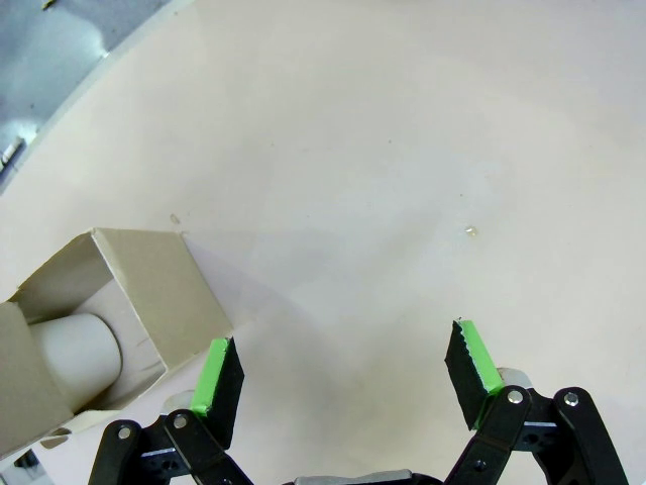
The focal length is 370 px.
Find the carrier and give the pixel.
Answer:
(121,292)

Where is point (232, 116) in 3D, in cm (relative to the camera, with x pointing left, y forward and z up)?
(6.7, 25.4, 9.7)

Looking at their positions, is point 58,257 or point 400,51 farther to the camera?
point 400,51

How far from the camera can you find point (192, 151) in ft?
0.845

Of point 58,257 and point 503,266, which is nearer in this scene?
point 58,257

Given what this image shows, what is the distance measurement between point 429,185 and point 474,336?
5.44 inches

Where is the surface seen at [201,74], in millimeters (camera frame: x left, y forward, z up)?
(98, 261, 139)

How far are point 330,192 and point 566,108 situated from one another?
7.61 inches

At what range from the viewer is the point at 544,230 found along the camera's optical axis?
219mm

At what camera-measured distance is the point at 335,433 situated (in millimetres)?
232

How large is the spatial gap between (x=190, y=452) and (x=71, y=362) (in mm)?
188

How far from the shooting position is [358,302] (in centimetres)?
23.5

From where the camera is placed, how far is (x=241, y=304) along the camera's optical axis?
0.246 m

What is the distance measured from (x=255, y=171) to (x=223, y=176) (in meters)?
0.025

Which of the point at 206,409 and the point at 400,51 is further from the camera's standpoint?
the point at 400,51

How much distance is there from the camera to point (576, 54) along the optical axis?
8.61 inches

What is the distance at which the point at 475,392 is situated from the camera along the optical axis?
10.1cm

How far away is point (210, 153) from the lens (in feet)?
0.838
